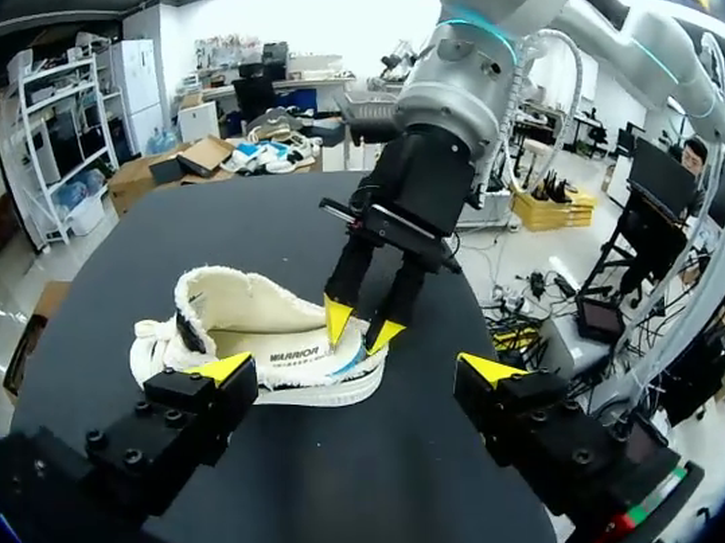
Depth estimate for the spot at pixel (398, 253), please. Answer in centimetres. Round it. 41
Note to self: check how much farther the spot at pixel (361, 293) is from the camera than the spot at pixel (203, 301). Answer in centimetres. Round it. 15
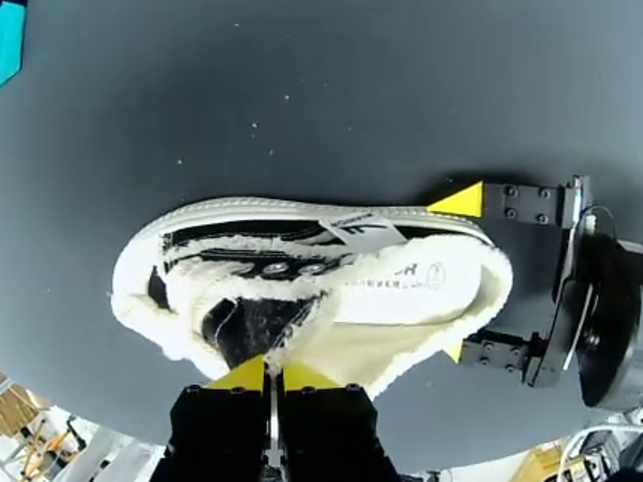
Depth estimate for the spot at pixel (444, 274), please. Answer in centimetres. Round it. 19
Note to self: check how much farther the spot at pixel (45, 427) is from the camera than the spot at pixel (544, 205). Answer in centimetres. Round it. 156
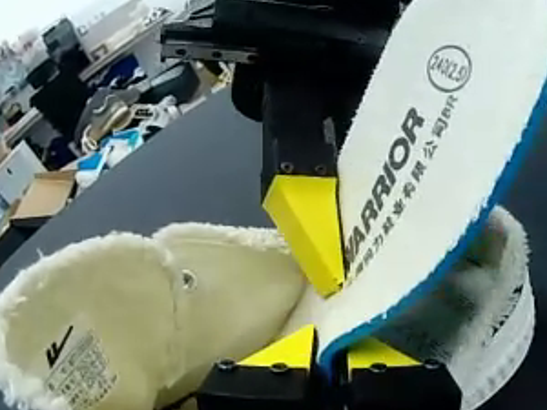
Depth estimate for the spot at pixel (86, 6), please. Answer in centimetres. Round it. 350
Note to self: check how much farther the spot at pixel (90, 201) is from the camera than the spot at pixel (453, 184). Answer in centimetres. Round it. 43
